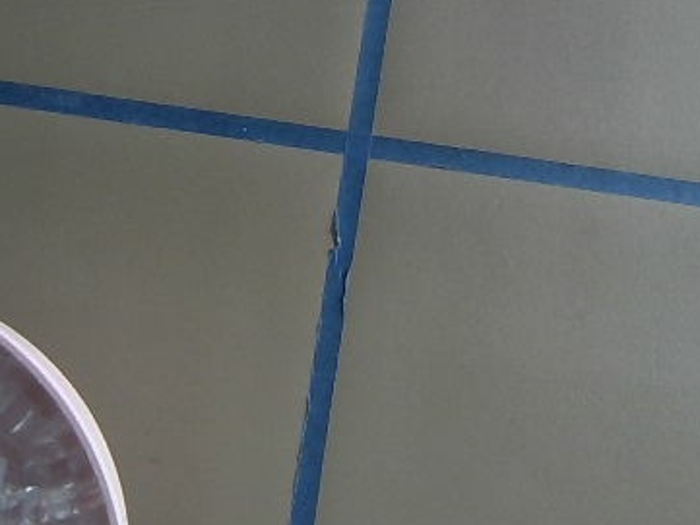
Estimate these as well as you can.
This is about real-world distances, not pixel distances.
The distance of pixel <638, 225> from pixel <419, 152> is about 9.9 centimeters.
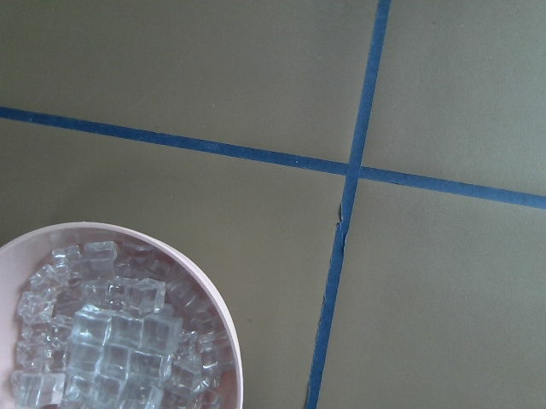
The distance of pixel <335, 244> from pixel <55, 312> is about 22.5 centimeters.
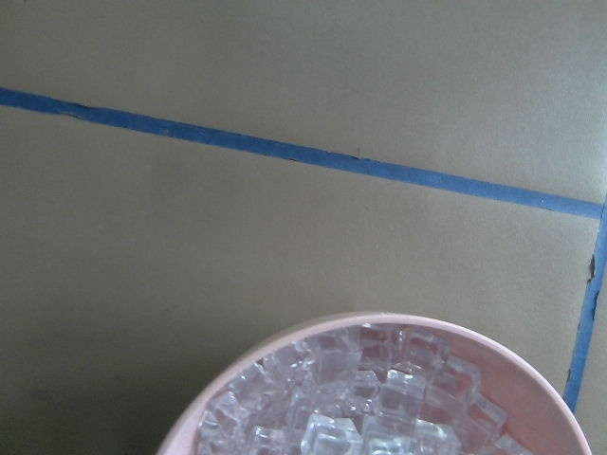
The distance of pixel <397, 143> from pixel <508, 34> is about 10.0 centimeters.
